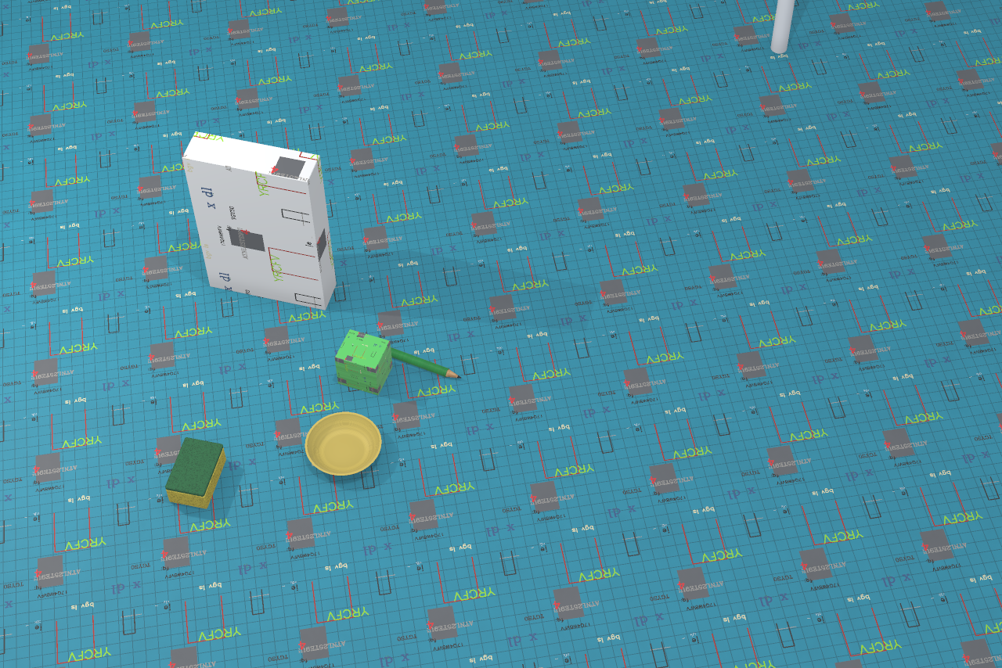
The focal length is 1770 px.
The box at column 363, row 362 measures 8 cm across.
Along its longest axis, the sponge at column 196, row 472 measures 10 cm.
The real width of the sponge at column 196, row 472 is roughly 7 cm.
